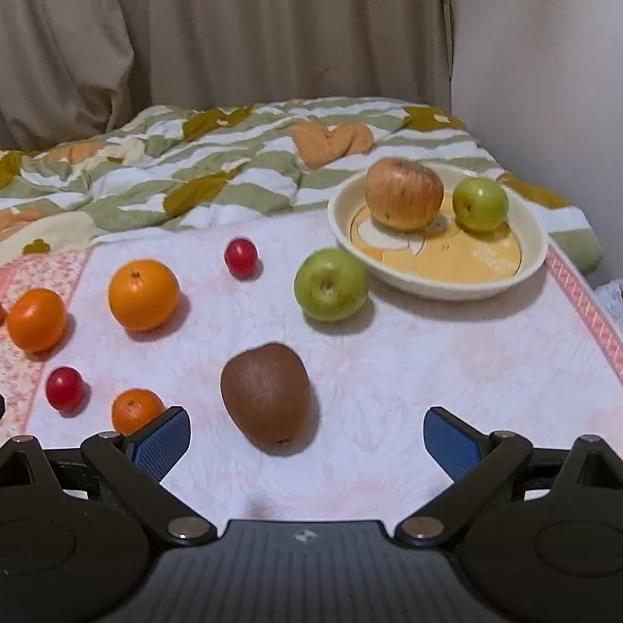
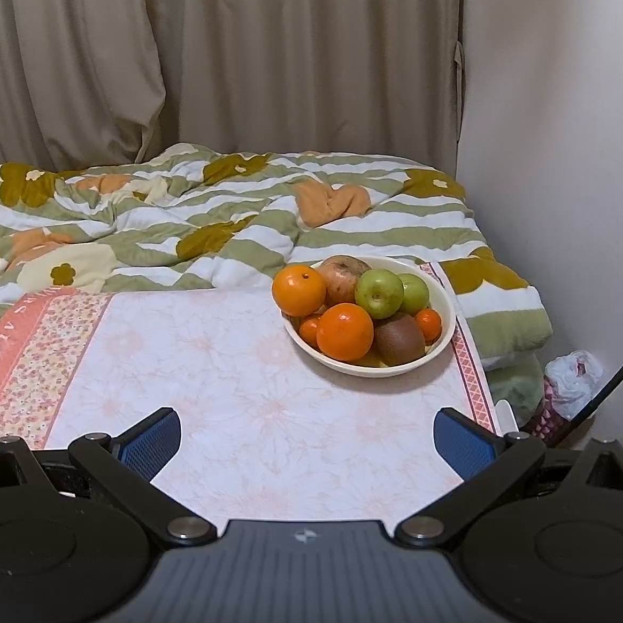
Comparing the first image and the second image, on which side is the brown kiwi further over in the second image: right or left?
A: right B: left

A

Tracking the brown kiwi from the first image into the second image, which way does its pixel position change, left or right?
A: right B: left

A

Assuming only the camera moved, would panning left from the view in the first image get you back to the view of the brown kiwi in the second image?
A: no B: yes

B

